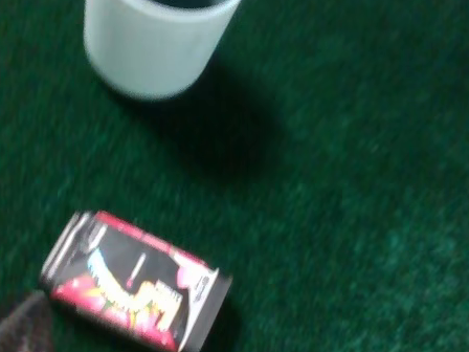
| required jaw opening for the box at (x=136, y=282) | 4.4 cm |
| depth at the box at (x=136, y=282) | 28.2 cm |
